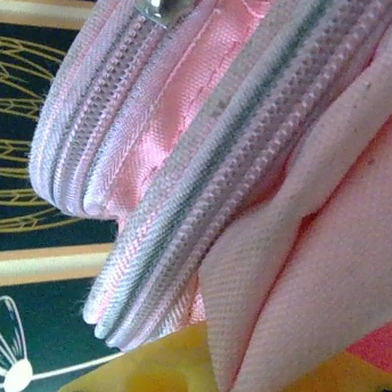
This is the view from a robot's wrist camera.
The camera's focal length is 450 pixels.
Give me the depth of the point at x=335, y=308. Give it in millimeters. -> approx. 66 millimeters
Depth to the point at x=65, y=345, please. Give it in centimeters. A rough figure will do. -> approx. 60 centimeters
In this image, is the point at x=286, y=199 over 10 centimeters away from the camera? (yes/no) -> no
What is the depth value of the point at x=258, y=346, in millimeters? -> approx. 67 millimeters
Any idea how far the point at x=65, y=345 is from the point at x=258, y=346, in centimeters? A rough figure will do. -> approx. 59 centimeters
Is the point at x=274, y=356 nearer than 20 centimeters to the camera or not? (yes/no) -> yes
